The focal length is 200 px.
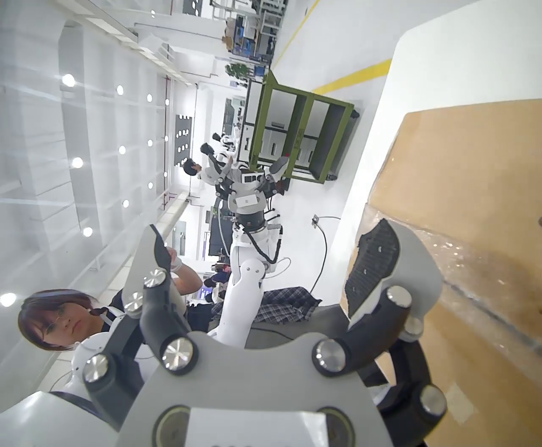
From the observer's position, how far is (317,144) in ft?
5.747

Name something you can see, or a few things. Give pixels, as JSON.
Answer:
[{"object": "clear tape", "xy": [466, 271]}]

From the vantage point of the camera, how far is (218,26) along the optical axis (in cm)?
414.2

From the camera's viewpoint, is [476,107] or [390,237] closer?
[390,237]

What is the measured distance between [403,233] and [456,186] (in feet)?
0.321

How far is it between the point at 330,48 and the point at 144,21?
4.895 meters

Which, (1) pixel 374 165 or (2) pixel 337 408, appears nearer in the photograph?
(2) pixel 337 408

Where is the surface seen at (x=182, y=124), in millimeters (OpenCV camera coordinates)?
(-2468, -2755, 5920)

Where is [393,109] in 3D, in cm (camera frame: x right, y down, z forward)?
(25.5, -21.3, 38.2)

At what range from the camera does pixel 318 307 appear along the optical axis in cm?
83.1

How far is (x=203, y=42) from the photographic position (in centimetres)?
434.3

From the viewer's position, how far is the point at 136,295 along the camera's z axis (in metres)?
0.081

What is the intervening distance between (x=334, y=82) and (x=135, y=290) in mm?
2251

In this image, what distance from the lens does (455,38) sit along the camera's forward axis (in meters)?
0.259

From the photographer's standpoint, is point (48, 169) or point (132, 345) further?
point (48, 169)

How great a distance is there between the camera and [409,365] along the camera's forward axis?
0.067m

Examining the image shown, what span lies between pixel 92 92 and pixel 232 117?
10.266 feet

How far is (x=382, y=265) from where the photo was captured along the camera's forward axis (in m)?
0.077
